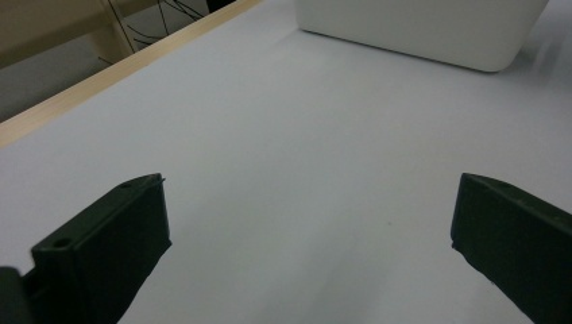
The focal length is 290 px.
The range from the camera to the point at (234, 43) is 0.413 metres.
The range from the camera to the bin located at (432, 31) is 0.308 metres.
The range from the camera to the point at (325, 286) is 0.176 metres.
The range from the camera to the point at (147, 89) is 0.345 metres.
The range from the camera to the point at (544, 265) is 0.064 metres.
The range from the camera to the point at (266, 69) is 0.357 metres.
